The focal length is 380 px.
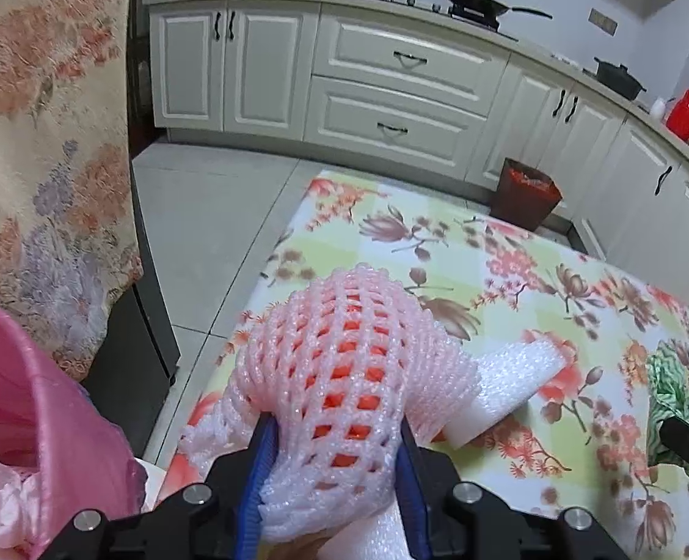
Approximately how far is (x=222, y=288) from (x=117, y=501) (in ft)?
3.191

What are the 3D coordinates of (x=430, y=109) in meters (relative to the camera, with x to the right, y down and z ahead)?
(0.353, -0.713, 1.422)

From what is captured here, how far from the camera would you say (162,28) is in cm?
124.7

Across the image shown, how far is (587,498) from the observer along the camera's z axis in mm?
196

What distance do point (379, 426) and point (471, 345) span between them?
0.651 ft

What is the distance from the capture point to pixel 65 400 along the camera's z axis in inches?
5.40

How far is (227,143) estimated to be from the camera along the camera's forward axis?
1669 mm

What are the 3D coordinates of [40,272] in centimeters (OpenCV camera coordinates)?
(-30.3, -2.0, 28.8)

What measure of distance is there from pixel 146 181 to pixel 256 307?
148.3cm

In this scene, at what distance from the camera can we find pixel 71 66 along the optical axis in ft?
0.904

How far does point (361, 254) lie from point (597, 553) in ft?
0.977

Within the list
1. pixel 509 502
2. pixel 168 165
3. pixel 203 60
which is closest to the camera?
pixel 509 502

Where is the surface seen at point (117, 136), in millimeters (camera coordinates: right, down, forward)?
(-285, -196, 397)

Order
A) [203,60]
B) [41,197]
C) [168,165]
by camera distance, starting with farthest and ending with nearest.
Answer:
[168,165] → [203,60] → [41,197]

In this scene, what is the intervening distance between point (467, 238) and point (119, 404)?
0.625 meters

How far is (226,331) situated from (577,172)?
1.602 m

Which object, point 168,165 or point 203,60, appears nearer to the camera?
point 203,60

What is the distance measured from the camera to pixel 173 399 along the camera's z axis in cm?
81.3

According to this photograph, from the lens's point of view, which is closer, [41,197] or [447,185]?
[41,197]

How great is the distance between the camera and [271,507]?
92 mm

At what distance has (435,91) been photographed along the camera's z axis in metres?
1.366

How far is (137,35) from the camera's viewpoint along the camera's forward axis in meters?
1.381

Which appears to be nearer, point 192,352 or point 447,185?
point 192,352
